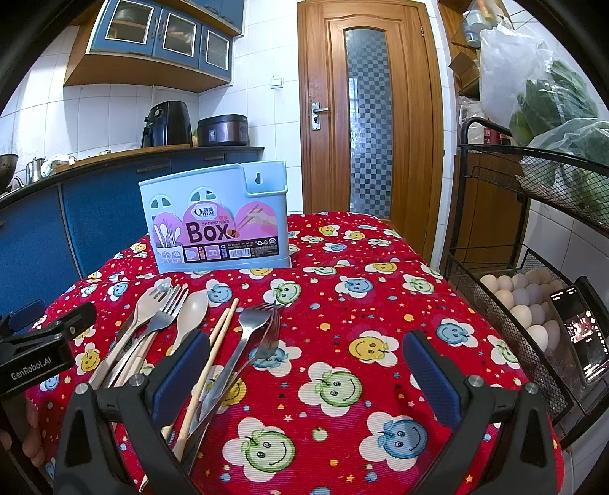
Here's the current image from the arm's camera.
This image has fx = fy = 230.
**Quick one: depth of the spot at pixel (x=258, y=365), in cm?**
Around 15.4 cm.

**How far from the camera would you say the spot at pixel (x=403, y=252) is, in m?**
It's roughly 0.326 m from the lens.

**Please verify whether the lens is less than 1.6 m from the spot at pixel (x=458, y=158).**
yes

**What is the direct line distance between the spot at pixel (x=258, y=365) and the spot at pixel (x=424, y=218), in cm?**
approx 141.7 cm

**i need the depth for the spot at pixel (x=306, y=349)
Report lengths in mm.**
I'd estimate 166 mm.

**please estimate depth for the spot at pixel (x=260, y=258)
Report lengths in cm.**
Around 28.3 cm.

